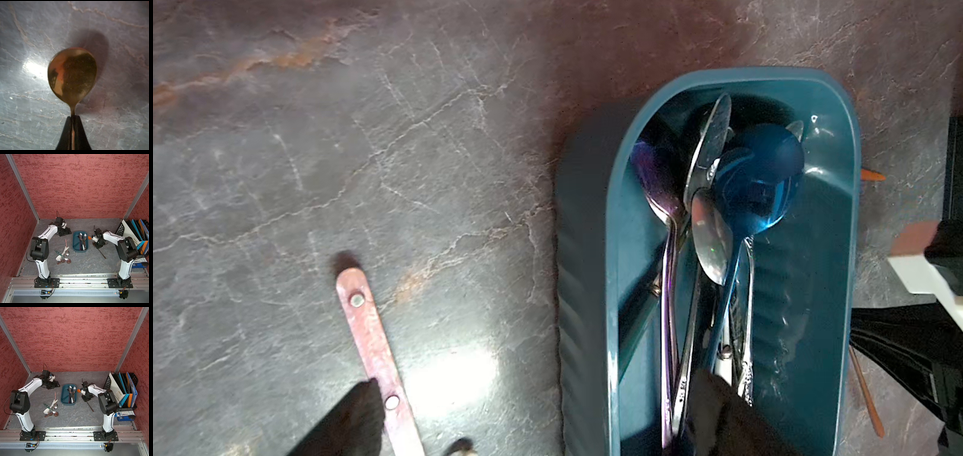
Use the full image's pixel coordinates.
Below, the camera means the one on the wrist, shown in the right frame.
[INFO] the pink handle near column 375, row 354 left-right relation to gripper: left
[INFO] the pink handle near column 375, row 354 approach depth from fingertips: 0.06 meters
